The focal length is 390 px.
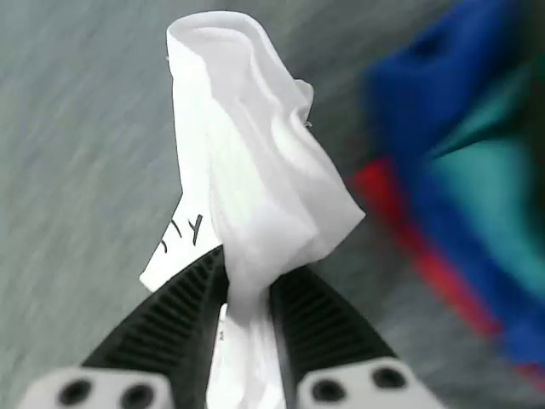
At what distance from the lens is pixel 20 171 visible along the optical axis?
0.32 m

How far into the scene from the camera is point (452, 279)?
0.602ft

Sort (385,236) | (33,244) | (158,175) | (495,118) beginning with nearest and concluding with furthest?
(495,118) < (385,236) < (158,175) < (33,244)

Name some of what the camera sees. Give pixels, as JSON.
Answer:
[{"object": "white shirt", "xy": [256, 188]}]

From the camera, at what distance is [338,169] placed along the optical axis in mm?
212

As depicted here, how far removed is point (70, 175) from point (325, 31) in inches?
8.36

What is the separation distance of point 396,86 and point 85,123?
22.2 centimetres

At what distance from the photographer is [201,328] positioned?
95 millimetres

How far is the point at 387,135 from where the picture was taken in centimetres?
19.1

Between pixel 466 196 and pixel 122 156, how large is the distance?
0.22m

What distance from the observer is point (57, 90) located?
30.5 cm

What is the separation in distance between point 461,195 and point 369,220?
47mm

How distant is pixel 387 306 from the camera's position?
208mm

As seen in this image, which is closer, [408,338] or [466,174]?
[466,174]

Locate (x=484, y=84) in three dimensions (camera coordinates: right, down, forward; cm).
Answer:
(9.1, -4.8, 16.3)

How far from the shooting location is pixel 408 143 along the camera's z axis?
7.24 inches

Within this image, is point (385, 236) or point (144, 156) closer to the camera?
point (385, 236)

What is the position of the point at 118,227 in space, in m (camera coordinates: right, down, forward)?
(-0.107, 0.020, 0.278)
